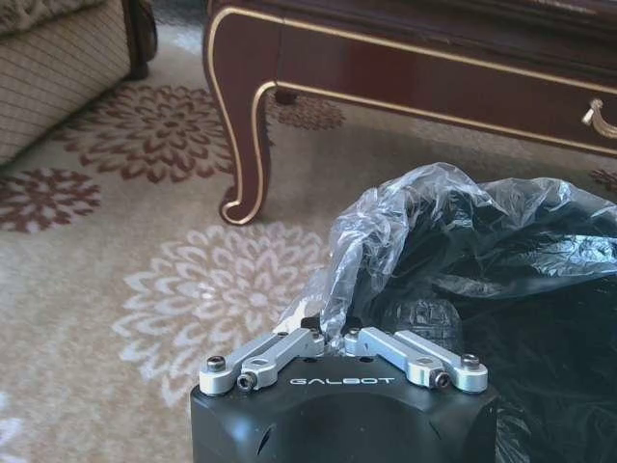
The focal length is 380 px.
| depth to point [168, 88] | 49.2 inches |
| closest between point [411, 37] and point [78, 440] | point [78, 440] |
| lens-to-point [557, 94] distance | 22.8 inches |
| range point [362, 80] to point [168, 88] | 35.2 inches |
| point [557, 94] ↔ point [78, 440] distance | 32.3 inches |
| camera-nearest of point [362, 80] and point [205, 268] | point [362, 80] |
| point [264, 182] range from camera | 29.1 inches |
